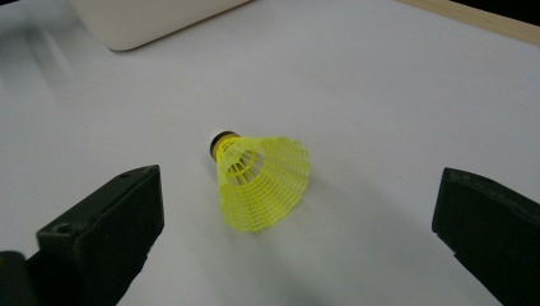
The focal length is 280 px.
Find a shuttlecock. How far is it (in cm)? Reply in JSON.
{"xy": [261, 179], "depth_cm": 20.2}
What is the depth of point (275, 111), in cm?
25.0
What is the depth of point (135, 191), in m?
0.075
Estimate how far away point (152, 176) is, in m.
0.084
